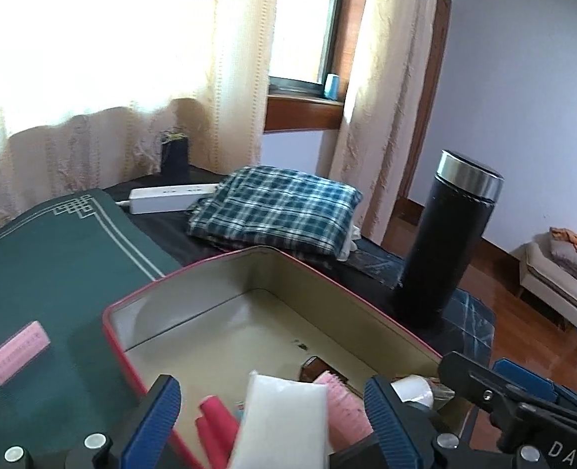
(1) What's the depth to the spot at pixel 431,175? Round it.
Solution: 243 cm.
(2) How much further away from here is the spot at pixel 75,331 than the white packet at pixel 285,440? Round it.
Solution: 10 cm.
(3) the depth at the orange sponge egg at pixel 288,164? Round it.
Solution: No orange sponge egg in this image.
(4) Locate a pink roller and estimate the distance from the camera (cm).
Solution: 16,353, 17 cm
